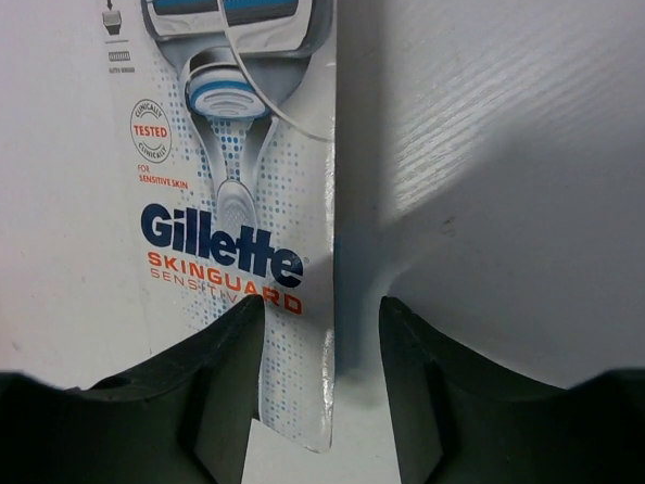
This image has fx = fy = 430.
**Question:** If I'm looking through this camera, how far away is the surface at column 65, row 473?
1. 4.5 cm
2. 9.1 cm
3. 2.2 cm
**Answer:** 1

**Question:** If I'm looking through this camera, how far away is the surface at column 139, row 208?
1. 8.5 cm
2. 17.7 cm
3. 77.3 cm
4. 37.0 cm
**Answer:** 2

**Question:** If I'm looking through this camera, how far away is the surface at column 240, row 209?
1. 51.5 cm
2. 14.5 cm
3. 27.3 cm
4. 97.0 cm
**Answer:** 2

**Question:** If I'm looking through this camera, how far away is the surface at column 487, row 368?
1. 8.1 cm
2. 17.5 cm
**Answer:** 1

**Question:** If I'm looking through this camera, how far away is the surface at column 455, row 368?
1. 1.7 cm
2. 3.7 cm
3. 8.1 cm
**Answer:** 3

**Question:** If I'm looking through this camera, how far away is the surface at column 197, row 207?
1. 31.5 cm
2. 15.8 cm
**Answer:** 2

